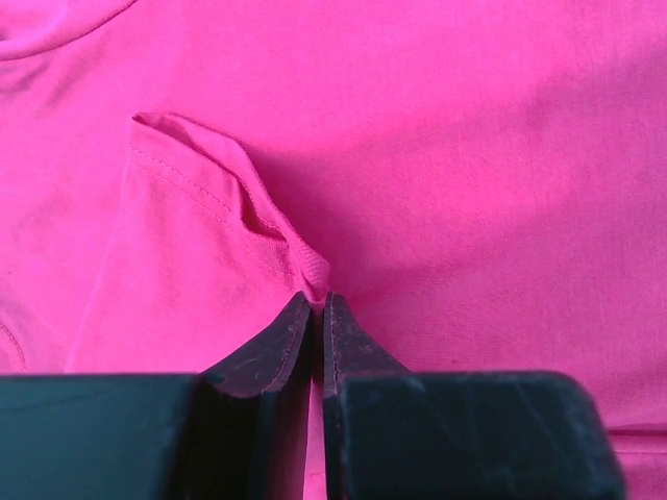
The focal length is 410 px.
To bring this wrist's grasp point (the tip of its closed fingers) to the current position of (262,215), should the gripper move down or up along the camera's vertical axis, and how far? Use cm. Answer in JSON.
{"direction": "up", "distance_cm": 3.3}

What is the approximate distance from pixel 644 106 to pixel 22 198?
284 millimetres

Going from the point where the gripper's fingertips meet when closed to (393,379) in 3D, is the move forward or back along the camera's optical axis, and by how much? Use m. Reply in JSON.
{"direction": "back", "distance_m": 0.116}

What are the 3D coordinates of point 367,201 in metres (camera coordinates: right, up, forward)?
(0.012, 0.021, 0.158)

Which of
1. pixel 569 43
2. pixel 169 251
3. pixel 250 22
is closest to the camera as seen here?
pixel 569 43

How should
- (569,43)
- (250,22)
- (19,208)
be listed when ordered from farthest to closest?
(19,208) → (250,22) → (569,43)

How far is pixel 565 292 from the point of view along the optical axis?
14.3cm

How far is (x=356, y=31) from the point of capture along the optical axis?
0.151 metres

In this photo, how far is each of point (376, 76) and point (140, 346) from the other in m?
0.169

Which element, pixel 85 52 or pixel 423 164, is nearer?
pixel 423 164

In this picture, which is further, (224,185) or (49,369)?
(49,369)

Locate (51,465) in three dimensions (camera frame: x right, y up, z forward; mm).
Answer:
(-21, -15, 30)

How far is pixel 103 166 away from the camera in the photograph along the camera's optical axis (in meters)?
0.196

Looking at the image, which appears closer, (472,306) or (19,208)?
(472,306)

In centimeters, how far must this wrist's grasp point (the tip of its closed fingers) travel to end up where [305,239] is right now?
3.0

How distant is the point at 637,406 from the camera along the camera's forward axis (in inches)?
5.71

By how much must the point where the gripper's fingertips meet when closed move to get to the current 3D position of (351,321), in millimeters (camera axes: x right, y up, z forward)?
(10, -2, -37)

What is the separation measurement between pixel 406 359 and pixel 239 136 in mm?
115

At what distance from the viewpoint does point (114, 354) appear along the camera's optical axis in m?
0.210

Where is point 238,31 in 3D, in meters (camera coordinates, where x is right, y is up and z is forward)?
(-0.040, 0.092, 0.165)

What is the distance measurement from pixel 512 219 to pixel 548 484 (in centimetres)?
12.9

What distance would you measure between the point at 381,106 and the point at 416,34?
0.089ft

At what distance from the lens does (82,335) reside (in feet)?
0.701

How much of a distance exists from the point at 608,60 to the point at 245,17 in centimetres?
13.3

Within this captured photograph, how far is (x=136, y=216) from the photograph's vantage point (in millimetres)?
189

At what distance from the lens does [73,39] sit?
19.0 cm

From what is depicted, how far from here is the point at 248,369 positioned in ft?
0.261
